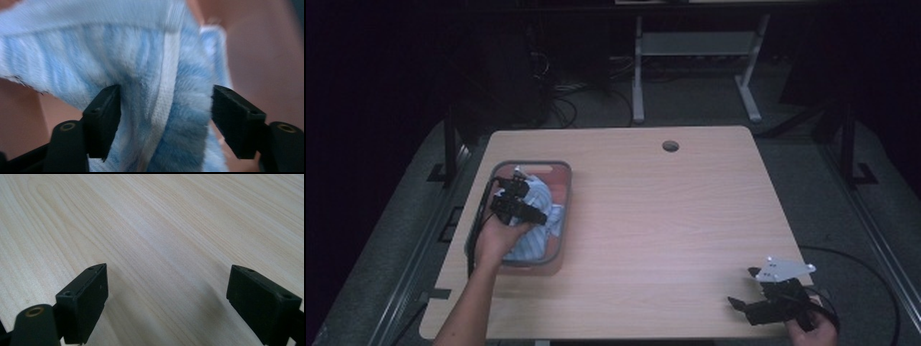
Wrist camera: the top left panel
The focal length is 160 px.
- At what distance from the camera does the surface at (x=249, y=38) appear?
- about 17.6 centimeters
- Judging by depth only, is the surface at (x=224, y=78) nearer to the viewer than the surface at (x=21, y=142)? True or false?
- false
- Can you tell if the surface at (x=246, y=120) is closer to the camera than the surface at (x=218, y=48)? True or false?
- true
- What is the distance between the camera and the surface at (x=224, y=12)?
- about 17.8 centimeters
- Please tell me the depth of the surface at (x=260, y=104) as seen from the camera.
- about 16.9 centimeters
